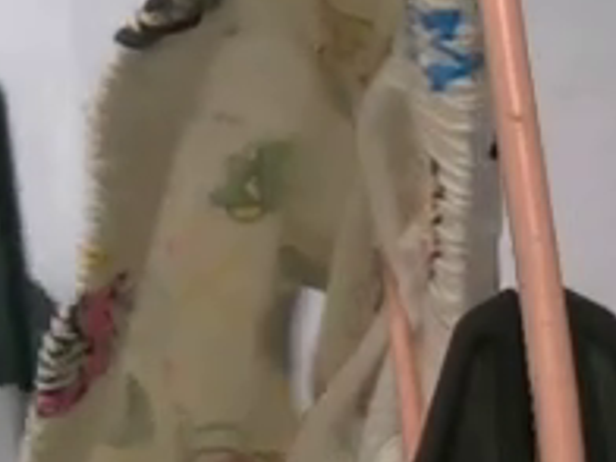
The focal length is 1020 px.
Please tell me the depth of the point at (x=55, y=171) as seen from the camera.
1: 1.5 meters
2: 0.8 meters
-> 1
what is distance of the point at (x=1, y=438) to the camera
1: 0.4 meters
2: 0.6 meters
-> 1
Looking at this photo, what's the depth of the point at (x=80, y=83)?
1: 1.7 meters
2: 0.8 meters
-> 1
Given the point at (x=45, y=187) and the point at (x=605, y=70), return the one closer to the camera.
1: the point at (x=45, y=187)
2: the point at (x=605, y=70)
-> 1
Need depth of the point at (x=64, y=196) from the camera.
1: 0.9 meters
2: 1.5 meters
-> 2
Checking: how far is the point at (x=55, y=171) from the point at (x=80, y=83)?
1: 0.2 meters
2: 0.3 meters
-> 1
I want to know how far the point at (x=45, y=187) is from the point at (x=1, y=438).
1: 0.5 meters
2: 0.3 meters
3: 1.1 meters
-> 3
